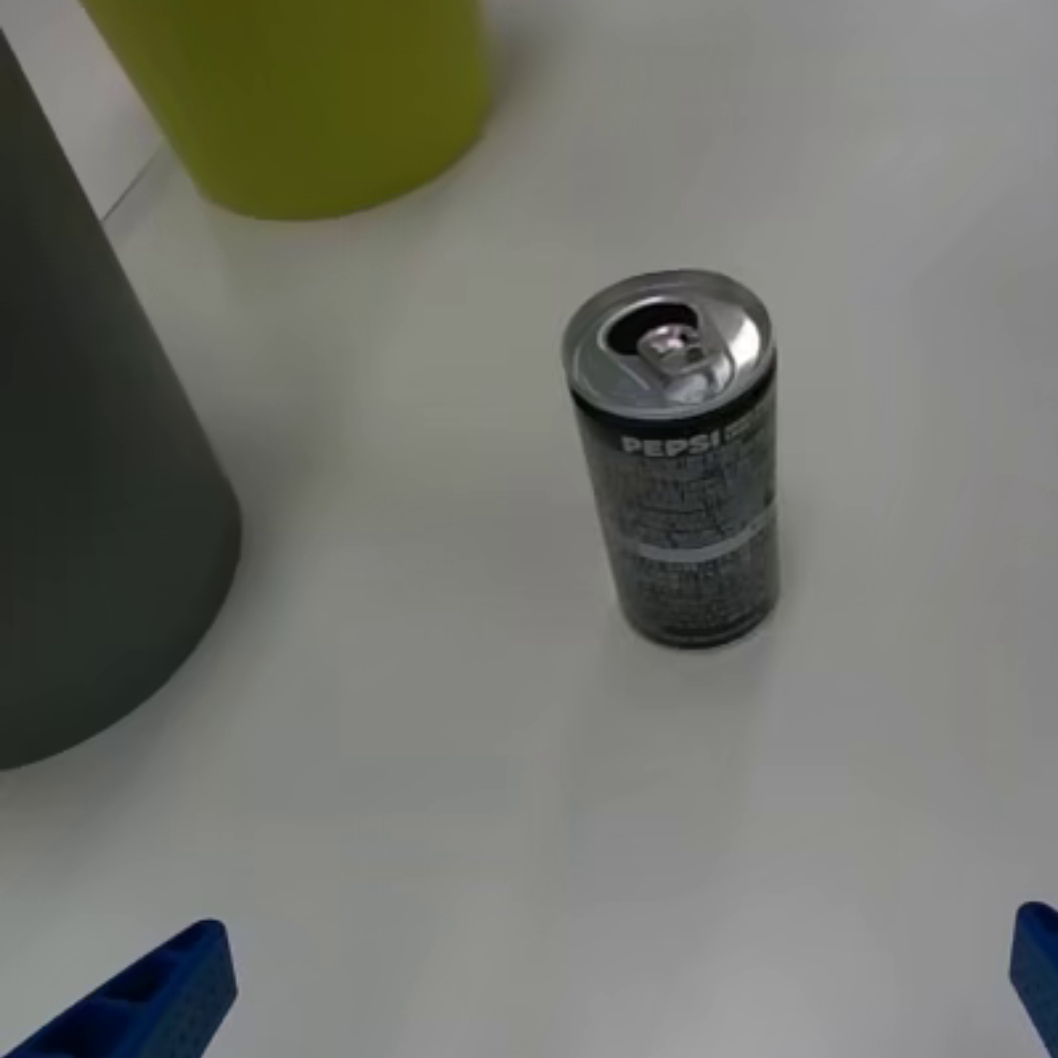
> How wide do my fingers need to spread to hold the can? Measure in cm. Leave out the unit.
4.8
> So how far away from us is the gray bin in this picture? Measure in cm. Leave out the unit.
28.3
> Actual length of the can, please. Measure in cm. Leave out the unit.
10.9
> From this vantage point, how far off is the can? Measure in cm. Leave out the unit.
25.1
